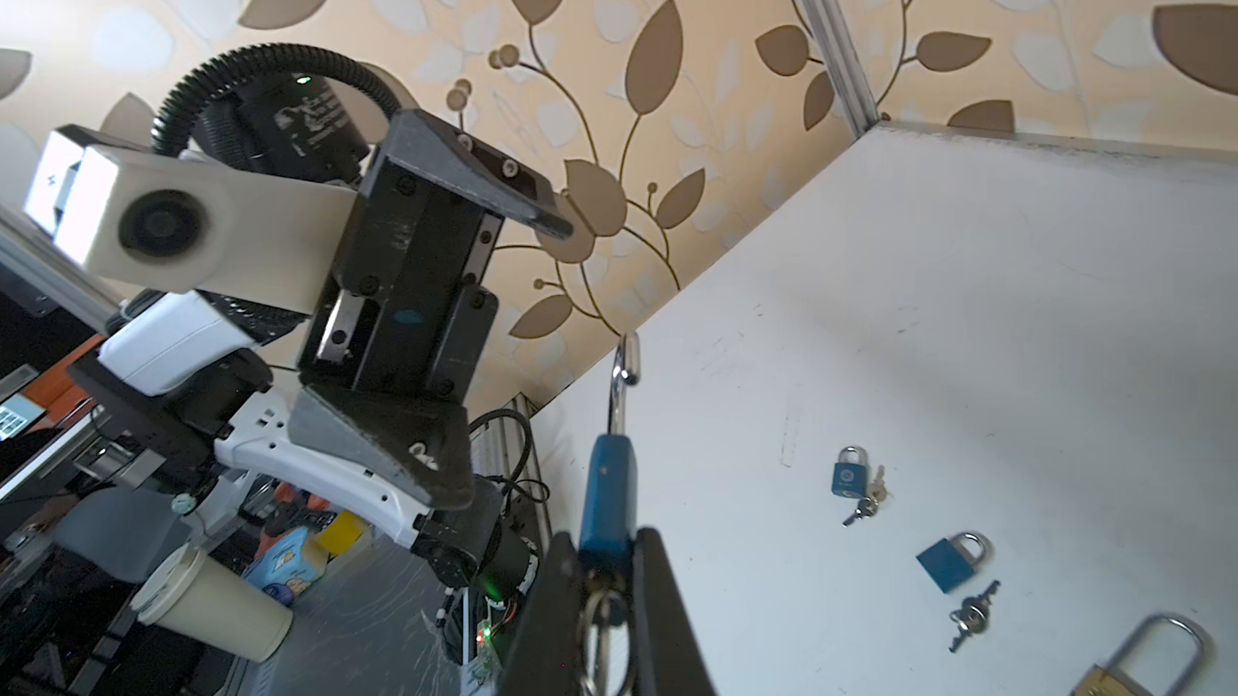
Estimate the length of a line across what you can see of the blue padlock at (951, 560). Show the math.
Real size ≈ 4.6 cm
Edge pixels: (930, 575), (984, 539)
Size in pixels = √((984 - 930)² + (575 - 539)²) = 65 px
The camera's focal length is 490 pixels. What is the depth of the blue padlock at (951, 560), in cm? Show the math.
Depth = focal length × real size / size in pixels = 490 × 4.6 / 65 = 34.7 cm
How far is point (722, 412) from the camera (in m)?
0.56
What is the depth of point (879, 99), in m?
0.80
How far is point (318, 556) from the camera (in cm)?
80.1
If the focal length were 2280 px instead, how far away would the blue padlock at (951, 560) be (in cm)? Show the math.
Depth = focal length × real size / size in pixels = 2280 × 4.6 / 65 = 161.4 cm
